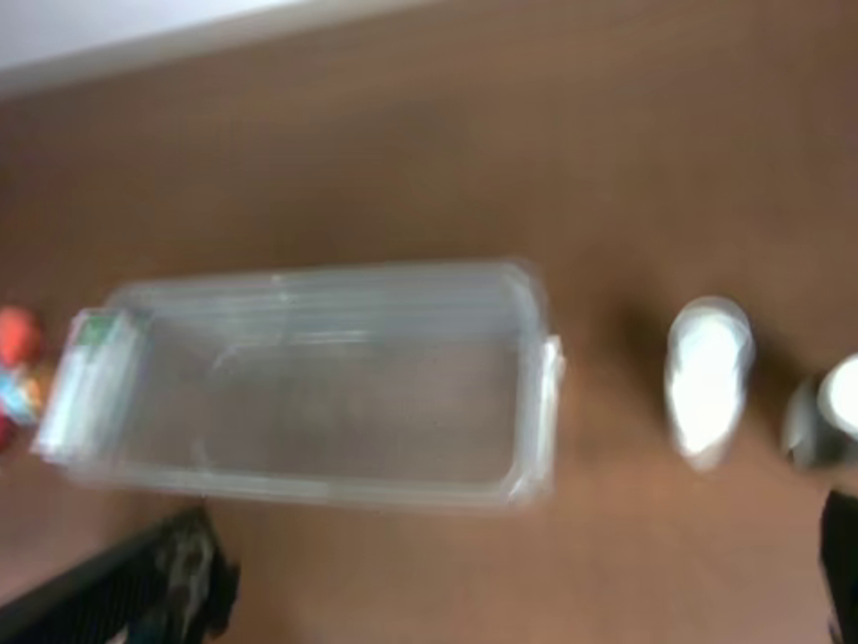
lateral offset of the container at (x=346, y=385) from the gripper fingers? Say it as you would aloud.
one hundred seventeen millimetres to the left
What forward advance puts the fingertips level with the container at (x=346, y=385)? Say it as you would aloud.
three hundred sixteen millimetres
